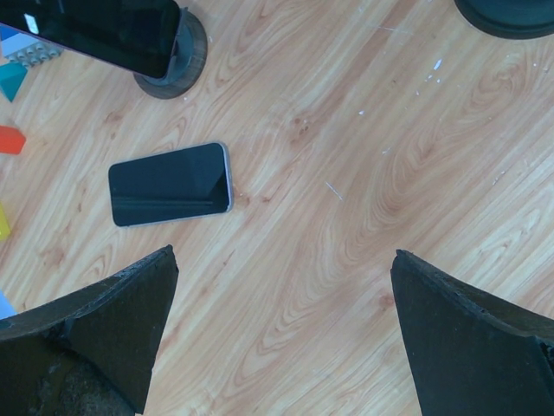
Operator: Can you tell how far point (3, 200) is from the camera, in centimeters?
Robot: 50.0 cm.
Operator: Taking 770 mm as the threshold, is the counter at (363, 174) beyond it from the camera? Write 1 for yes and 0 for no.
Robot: 0
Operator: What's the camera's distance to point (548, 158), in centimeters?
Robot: 26.9 cm.
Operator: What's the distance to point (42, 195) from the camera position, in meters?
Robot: 0.472 m.
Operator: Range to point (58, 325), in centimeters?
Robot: 7.5 cm.
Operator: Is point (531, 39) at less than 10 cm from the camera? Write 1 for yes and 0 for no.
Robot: 0
